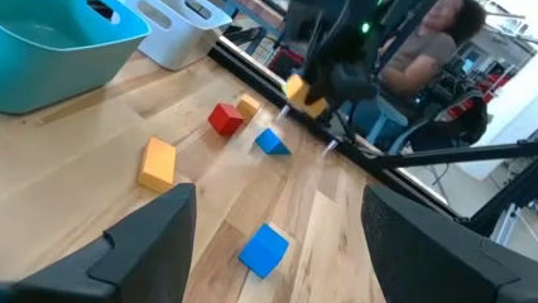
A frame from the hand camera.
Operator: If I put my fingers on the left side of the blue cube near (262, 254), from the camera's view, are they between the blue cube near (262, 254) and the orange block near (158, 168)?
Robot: Yes
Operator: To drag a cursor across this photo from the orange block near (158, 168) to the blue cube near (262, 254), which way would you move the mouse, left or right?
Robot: Right
